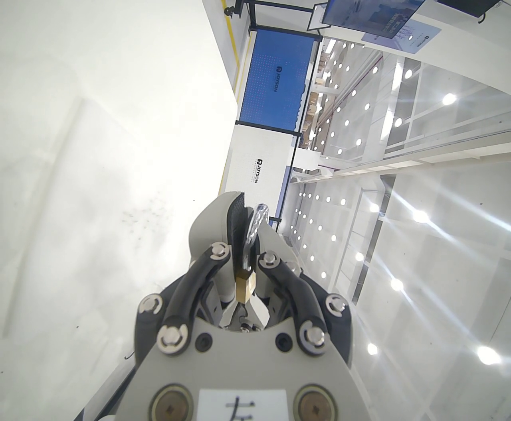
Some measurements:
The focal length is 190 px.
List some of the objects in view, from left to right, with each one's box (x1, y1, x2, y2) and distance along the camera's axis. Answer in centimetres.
1. white display board: [225, 125, 294, 216], 284.5 cm
2. blue display board: [240, 29, 314, 131], 268.5 cm
3. blue display board: [323, 0, 425, 38], 158.5 cm
4. ceiling light: [367, 343, 378, 356], 389.8 cm
5. ceiling light: [390, 278, 403, 291], 372.1 cm
6. ceiling light: [413, 210, 430, 223], 354.5 cm
7. ceiling light: [442, 93, 457, 106], 299.1 cm

